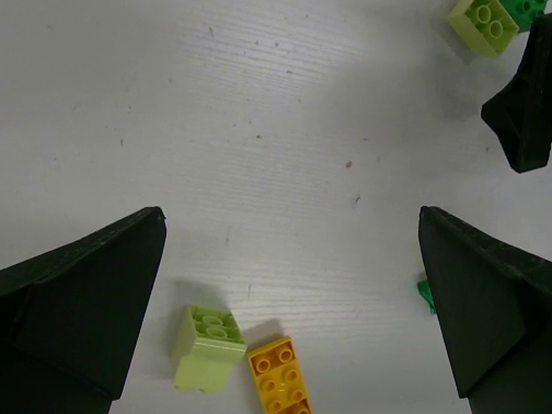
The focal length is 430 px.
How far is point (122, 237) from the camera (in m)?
0.119
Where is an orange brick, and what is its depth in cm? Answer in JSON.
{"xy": [280, 380], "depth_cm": 28.9}
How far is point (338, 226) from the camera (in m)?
0.314
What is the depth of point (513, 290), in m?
0.082
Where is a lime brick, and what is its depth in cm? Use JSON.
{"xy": [206, 346], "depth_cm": 24.4}
